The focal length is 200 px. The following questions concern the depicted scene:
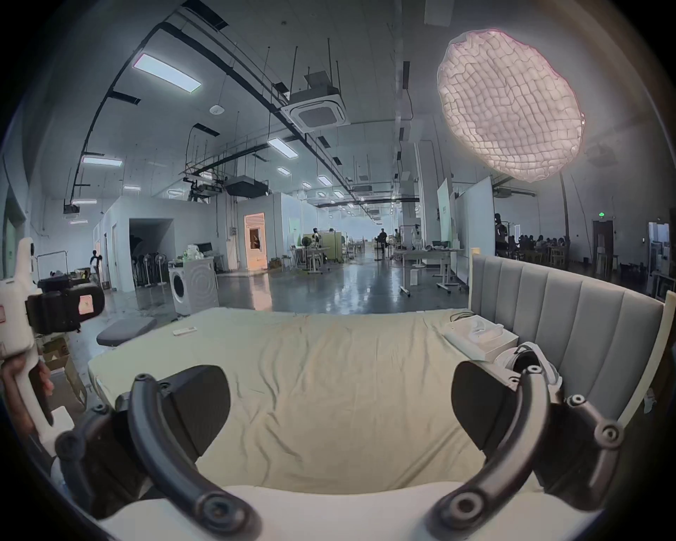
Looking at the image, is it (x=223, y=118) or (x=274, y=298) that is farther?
(x=223, y=118)

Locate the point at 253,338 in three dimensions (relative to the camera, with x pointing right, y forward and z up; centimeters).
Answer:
(-42.9, 92.3, -34.2)

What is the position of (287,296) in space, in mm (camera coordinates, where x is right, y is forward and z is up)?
(-965, 3702, -491)

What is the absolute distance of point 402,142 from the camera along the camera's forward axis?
5.938m

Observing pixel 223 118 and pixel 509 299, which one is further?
pixel 223 118

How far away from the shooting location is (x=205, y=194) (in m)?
6.329

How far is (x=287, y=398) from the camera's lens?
0.514 m

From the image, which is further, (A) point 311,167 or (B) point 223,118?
(A) point 311,167

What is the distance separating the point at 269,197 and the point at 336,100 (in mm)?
5505

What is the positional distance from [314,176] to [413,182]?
12.597ft

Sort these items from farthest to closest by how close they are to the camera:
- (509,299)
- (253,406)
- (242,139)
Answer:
(242,139) → (509,299) → (253,406)

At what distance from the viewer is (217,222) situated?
6.941 meters

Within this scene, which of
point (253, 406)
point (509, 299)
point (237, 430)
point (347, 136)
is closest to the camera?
point (237, 430)

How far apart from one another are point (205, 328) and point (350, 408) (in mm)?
1007

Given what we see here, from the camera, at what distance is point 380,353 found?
2.492ft

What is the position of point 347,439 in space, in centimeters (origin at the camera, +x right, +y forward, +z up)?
(2.3, 36.5, -40.0)

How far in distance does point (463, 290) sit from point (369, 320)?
9.713 ft

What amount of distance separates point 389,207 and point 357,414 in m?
7.367

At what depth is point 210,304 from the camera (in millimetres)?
2668

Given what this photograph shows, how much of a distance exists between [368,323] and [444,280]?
335.5 centimetres

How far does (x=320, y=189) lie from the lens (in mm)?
7549

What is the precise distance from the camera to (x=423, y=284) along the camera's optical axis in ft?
12.851

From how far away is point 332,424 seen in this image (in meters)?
0.417
